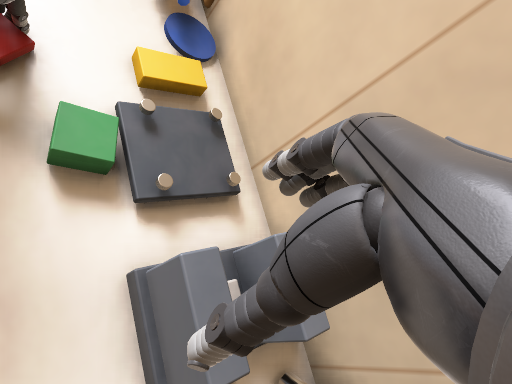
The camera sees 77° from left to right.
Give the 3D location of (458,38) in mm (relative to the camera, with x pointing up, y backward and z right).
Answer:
(138, -288, 182)

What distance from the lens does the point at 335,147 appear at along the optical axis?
4.18 inches

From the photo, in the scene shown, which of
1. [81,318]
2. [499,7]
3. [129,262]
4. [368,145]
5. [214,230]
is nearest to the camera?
[368,145]

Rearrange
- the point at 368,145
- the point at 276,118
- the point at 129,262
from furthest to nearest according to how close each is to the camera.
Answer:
the point at 276,118, the point at 129,262, the point at 368,145

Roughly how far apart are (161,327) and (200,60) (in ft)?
1.358

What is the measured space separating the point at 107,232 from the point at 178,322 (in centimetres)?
13.8

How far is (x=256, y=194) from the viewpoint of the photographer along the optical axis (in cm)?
50.3

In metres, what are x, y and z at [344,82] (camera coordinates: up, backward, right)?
(0.129, -0.378, 0.104)

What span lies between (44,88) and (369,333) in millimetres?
467

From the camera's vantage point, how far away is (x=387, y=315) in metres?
0.354

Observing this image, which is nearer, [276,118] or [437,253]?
[437,253]

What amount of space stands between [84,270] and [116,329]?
6.7cm

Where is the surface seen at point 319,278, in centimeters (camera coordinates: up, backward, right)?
(-2.2, -8.0, 1.6)

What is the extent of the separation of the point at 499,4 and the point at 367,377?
39.6cm

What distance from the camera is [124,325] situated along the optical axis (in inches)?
12.85

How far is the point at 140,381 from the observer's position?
317 millimetres

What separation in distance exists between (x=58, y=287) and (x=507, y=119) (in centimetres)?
42.4

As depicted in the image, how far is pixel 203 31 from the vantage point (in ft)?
1.823

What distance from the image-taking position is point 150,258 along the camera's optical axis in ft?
1.204

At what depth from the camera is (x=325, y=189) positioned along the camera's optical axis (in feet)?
0.577

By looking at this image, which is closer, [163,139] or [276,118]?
[163,139]

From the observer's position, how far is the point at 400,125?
0.092 metres

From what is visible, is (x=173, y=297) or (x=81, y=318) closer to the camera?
(x=173, y=297)
